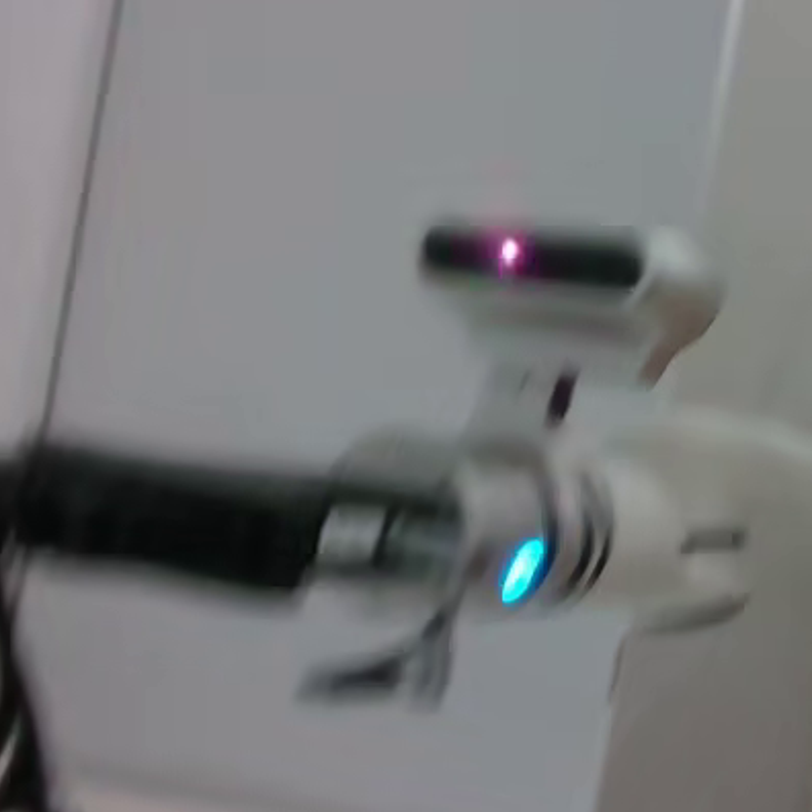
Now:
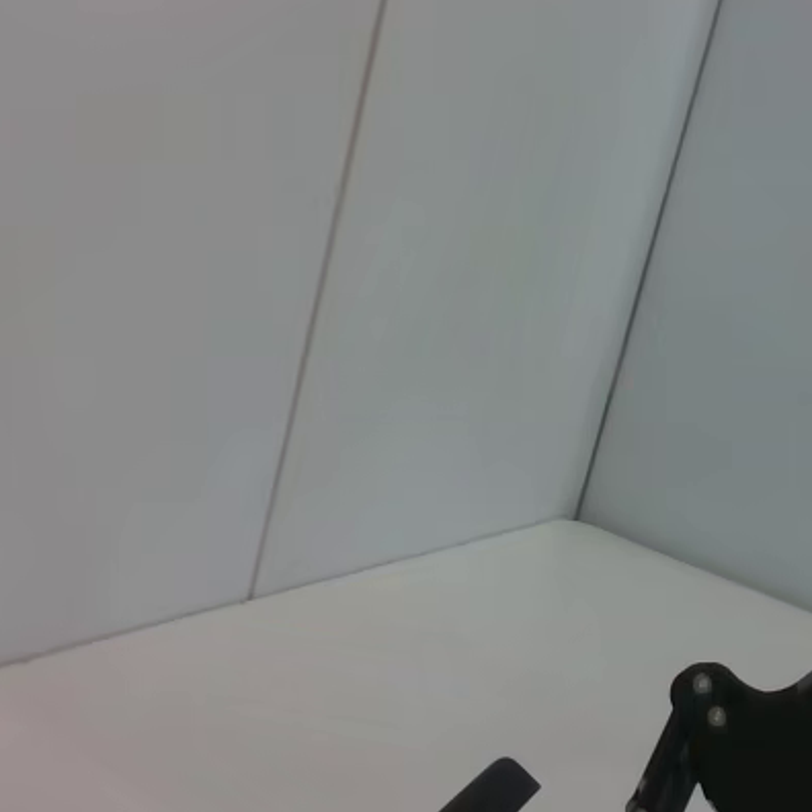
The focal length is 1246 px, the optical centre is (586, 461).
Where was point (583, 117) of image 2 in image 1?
out of view
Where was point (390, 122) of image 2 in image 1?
out of view
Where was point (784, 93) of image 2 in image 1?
[188, 244]
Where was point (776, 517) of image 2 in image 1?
[239, 725]
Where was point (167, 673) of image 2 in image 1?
out of view
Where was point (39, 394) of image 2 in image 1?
out of view
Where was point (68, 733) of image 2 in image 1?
out of view
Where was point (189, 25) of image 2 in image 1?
out of view
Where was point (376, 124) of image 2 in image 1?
out of view
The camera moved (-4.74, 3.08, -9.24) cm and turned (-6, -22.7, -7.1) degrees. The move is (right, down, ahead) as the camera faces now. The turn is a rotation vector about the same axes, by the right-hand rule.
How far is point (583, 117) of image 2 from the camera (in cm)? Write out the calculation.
Same point in image 1: out of view, so can't triangulate
Depth by eye: about 80.4 cm
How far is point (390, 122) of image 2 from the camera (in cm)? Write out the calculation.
Same point in image 1: out of view, so can't triangulate
Depth by eye: about 63.1 cm
